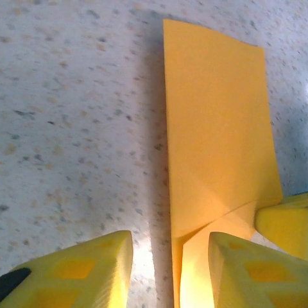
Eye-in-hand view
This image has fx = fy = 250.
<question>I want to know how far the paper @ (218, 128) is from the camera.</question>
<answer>0.143m</answer>
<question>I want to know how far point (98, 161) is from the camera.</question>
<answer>0.109m</answer>
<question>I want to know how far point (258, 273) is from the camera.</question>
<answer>0.070m</answer>
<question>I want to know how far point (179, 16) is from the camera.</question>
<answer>0.131m</answer>
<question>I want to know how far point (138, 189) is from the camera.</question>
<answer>0.119m</answer>
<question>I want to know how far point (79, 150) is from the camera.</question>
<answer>0.105m</answer>
